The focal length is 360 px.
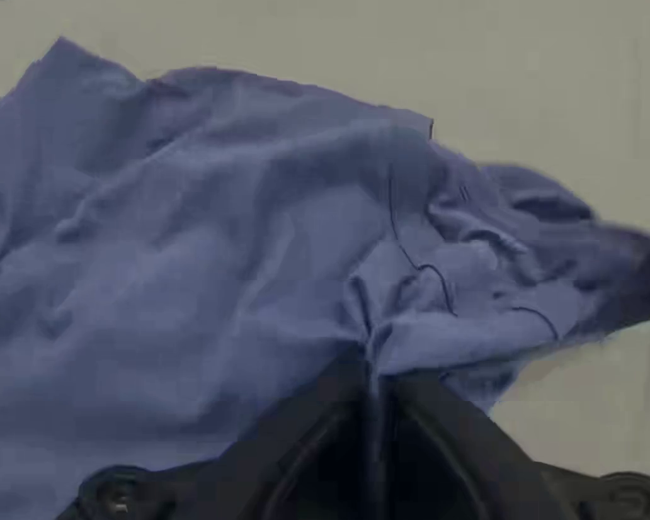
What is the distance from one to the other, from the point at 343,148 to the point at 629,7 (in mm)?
603

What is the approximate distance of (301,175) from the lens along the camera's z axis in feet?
0.474

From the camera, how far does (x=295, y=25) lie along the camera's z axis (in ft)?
0.779

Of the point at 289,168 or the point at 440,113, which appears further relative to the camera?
the point at 440,113

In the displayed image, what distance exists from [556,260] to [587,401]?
7.9 centimetres

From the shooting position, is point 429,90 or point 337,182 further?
point 429,90

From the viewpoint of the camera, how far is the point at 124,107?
0.541ft

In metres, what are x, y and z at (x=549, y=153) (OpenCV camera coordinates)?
(0.140, -0.063, 0.186)

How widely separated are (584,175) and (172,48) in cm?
31.0

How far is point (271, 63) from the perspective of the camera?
217 mm

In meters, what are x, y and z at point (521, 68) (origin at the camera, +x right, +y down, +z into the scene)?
(0.152, -0.147, 0.221)

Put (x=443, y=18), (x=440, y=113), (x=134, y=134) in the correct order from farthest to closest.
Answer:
(x=443, y=18), (x=440, y=113), (x=134, y=134)

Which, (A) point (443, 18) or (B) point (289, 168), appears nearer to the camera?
(B) point (289, 168)

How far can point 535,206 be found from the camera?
0.141 m

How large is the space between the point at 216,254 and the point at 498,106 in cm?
19.6

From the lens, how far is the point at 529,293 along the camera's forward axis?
0.126 metres

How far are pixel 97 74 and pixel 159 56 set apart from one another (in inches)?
2.67

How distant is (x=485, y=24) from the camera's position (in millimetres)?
246

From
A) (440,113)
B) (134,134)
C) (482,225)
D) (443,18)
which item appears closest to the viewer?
(482,225)

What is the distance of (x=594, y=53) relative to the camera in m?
0.240

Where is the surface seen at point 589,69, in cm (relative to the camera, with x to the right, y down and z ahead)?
(23.6, -16.6, 22.8)

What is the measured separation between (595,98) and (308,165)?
0.251m

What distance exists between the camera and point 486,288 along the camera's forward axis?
0.421 ft
